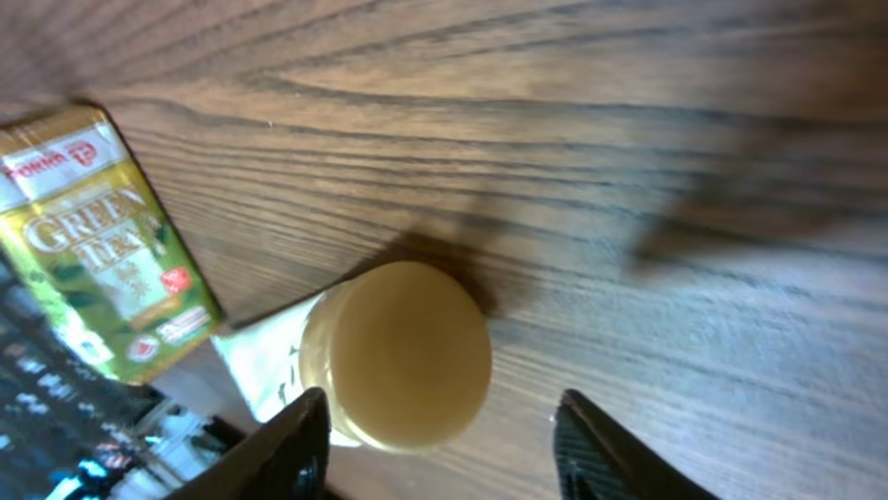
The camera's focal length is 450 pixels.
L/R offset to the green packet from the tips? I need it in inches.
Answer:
It's 6.2 inches left.
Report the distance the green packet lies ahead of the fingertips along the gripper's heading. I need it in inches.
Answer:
Around 4.5 inches to go.
